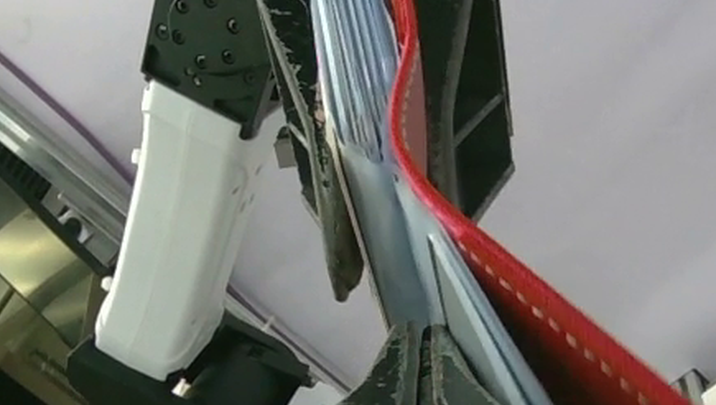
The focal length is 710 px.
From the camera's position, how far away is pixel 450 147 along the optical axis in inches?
7.06

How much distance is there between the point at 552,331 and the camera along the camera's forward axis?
111 millimetres

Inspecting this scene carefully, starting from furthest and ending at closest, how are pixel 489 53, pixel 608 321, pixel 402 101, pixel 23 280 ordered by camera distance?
pixel 23 280 → pixel 608 321 → pixel 489 53 → pixel 402 101

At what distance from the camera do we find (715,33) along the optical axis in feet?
1.91

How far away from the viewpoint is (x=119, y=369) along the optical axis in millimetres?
421

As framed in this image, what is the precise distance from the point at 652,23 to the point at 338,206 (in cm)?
52.3

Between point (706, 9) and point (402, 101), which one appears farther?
point (706, 9)

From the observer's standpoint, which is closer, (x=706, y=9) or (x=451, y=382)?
(x=451, y=382)

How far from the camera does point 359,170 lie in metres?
0.15

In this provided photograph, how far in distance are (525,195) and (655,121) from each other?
13.6cm

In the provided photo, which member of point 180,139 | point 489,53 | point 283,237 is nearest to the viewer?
point 489,53

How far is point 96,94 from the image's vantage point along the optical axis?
2.474 ft

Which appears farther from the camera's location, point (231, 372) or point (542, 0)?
point (542, 0)

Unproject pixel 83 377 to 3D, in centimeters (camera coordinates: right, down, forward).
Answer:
(-15.8, 10.2, 42.1)

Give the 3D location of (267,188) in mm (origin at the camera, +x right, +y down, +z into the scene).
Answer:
(-89, -13, 738)

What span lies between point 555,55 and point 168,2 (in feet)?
1.32

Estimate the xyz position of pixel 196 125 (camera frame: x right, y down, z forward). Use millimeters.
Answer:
(-73, -35, 341)

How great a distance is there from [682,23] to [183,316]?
1.524 ft

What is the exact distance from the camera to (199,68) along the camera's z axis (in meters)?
0.32

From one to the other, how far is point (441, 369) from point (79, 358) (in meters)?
0.36

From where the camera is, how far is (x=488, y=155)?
220mm

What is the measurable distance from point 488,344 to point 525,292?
1.1 centimetres

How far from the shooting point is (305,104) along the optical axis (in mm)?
179
